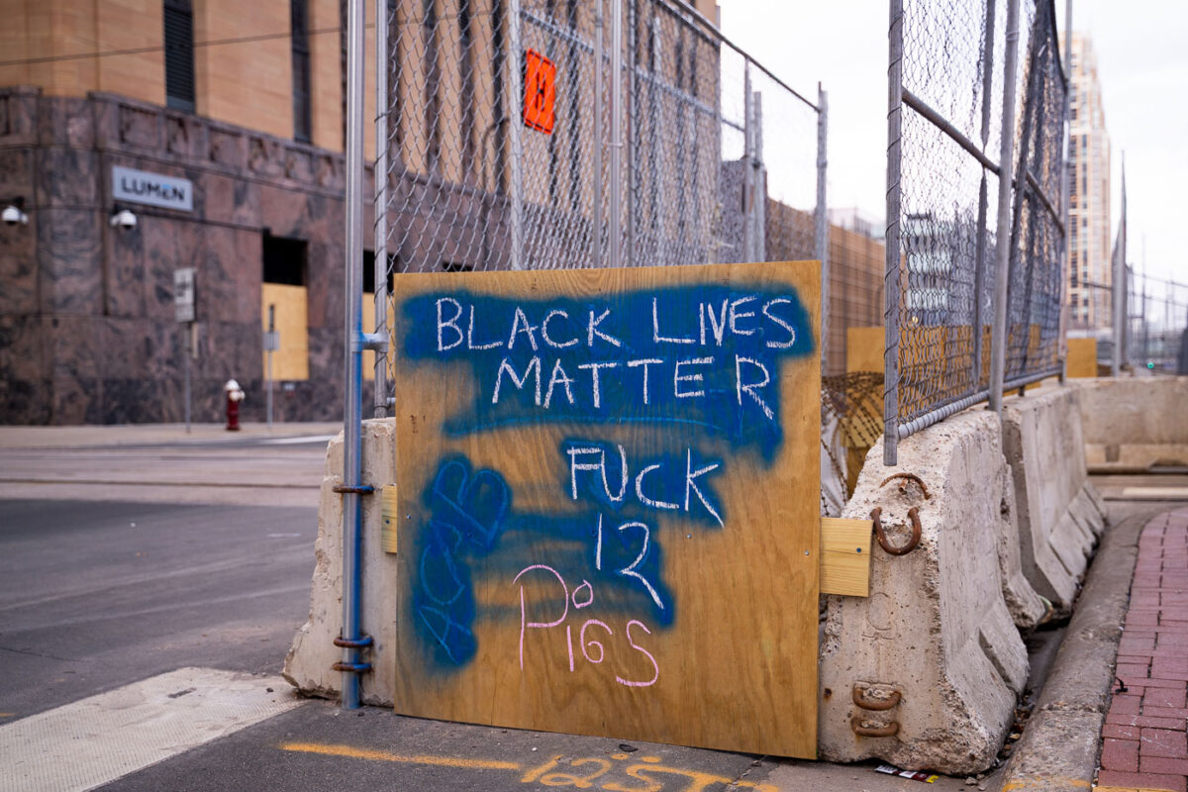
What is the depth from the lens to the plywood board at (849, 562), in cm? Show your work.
Edges: (845, 518), (845, 595)
True size across the view ≈ 23.6 cm
Size in pixels = 595 − 518 = 77 px
Focal length ≈ 1110 px
Distance = focal length × true size / size in pixels = 1110 × 23.6 / 77 = 340.2 cm
